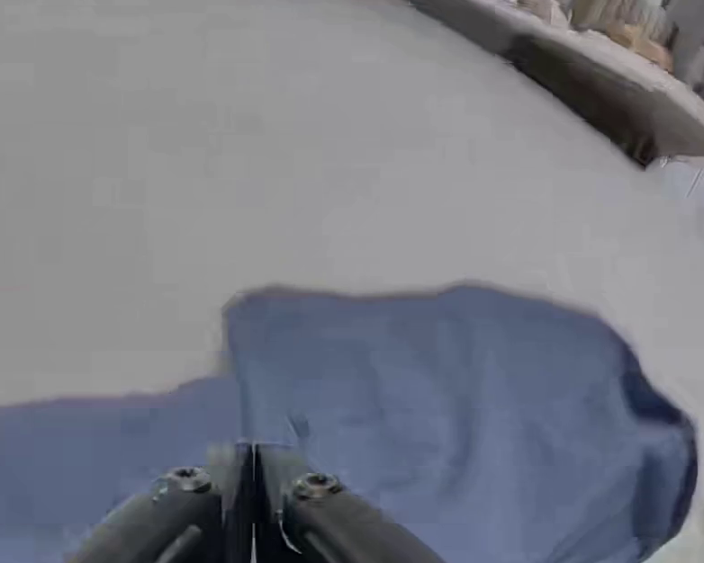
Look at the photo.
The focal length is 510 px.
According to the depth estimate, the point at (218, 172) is 11in from the camera.
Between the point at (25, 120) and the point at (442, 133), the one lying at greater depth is the point at (442, 133).
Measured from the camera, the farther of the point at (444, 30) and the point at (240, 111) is the point at (444, 30).
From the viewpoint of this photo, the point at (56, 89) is 11in away.
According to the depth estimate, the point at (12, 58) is 12in from the camera.
